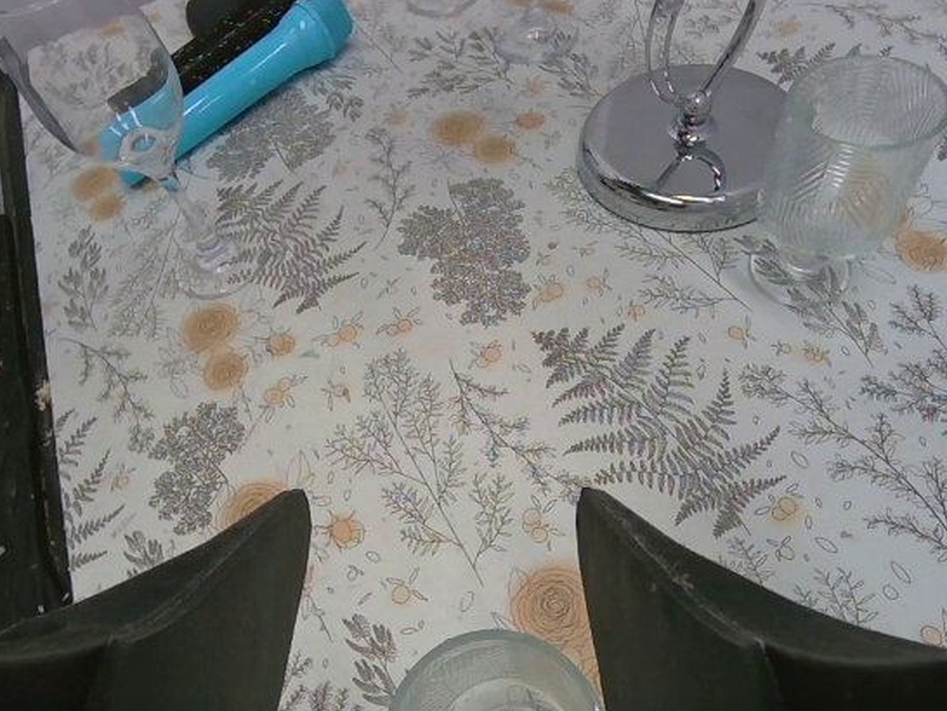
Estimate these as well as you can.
| the floral cloth at (460, 345) lateral offset from jaws | 0.008 meters right |
| fingertips to the floral cloth at (460, 345) along approach axis | 0.217 meters |
